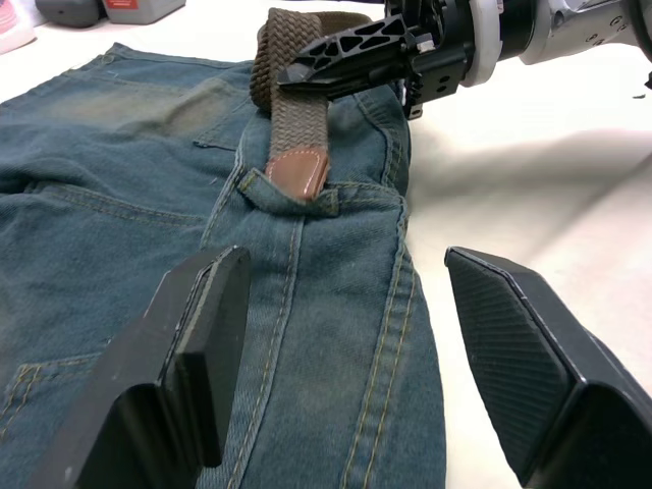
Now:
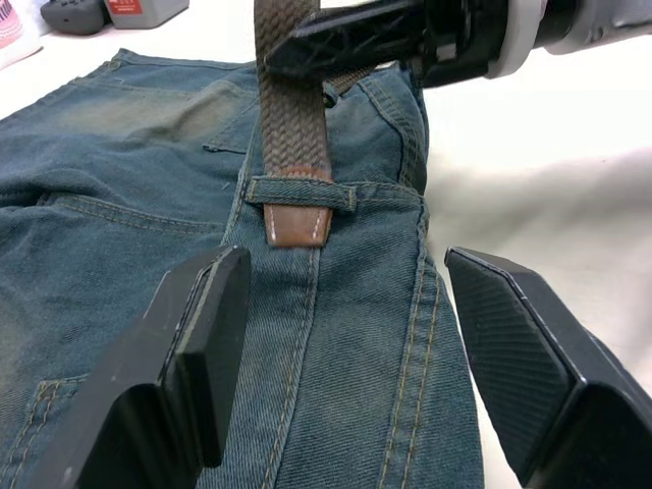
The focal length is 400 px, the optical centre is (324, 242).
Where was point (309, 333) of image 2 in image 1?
[287, 321]
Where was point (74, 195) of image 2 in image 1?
[62, 184]
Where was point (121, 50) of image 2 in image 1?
[116, 44]
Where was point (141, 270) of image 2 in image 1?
[126, 259]
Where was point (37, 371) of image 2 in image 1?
[18, 354]
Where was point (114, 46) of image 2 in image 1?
[109, 40]
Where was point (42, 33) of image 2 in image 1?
[36, 23]
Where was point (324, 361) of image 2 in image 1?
[301, 348]
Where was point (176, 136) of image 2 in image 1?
[167, 130]
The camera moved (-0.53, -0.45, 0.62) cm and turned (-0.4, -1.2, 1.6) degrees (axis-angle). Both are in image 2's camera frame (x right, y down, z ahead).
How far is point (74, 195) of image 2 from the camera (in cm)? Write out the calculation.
In image 1: (62, 184)
Lens distortion: small
Without the rotation = (62, 184) rotated by (0.4, 1.2, -1.6) degrees = (72, 189)
Parallax in y = 189 - 195 = -6 px, too small to triangulate
Estimated depth: about 24.7 cm
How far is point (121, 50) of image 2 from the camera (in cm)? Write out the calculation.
In image 1: (116, 44)
Lens distortion: small
Without the rotation = (116, 44) rotated by (0.4, 1.2, -1.6) degrees = (120, 48)
Parallax in y = 48 - 50 = -2 px, too small to triangulate
Estimated depth: about 46.2 cm
